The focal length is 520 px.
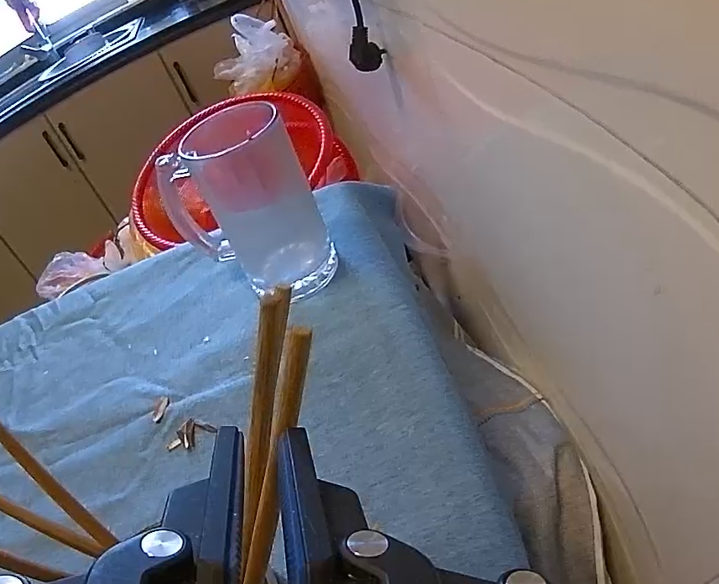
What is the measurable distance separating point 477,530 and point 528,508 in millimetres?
160

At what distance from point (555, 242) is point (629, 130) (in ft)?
0.47

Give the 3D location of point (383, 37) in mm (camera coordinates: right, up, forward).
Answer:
(38, 280, 523)

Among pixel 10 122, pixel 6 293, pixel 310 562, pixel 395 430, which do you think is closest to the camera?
pixel 310 562

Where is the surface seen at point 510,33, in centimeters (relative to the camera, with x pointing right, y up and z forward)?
(10.1, 15.8, 28.3)

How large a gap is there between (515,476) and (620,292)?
207mm

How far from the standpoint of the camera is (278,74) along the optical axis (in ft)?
3.60

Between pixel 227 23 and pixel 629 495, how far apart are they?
1.32m

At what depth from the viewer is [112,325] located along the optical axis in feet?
1.52

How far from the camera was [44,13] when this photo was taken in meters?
1.44

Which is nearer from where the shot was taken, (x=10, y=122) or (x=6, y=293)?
(x=10, y=122)

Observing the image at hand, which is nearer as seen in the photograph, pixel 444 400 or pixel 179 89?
pixel 444 400

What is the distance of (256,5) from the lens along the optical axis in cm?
117.8

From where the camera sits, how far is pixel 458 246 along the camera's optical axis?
0.62 m

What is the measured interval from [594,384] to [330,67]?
2.583 feet

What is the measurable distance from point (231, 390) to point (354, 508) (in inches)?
11.83

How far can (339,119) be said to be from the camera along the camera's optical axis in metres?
1.09

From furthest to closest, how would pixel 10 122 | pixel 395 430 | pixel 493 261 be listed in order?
pixel 10 122 → pixel 493 261 → pixel 395 430

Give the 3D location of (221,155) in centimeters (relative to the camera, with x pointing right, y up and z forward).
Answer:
(-9.1, 9.4, 33.3)

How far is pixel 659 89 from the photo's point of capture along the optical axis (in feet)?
0.60

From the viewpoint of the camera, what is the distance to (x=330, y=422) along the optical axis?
339 millimetres

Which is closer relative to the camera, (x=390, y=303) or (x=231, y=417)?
(x=231, y=417)

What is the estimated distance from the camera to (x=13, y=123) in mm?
1142
